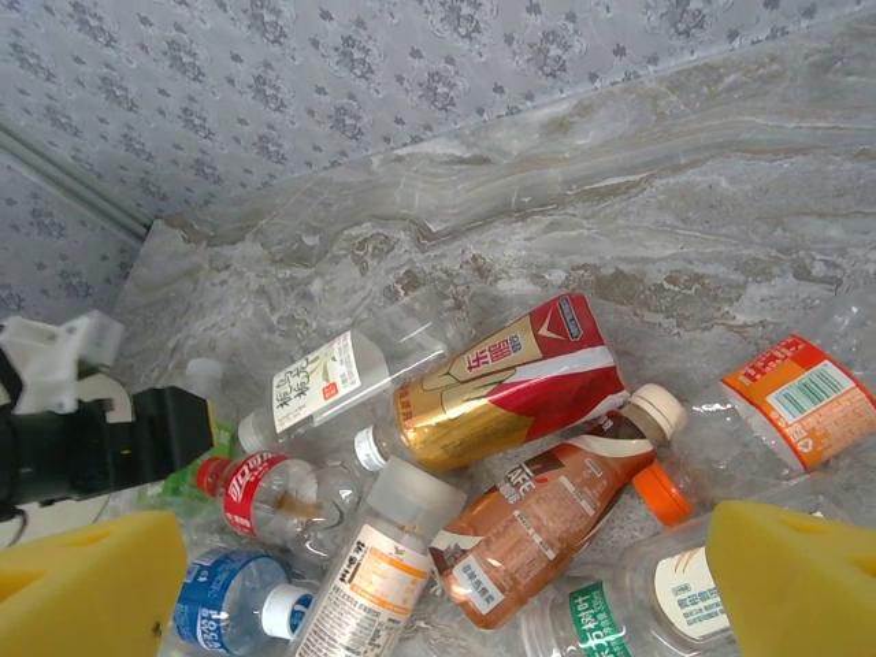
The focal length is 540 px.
As seen in the frame, on which horizontal side of the white cap at <408, 496> are the fingertips?
Right
How should the gripper move laterally to back off from the brown bottle at <522, 534>: to the right or to the left?
Left
Picture the gripper moving 70 mm forward the way it points: would its fingertips end up short of the brown bottle at <522, 534>? (Y/N)
Y
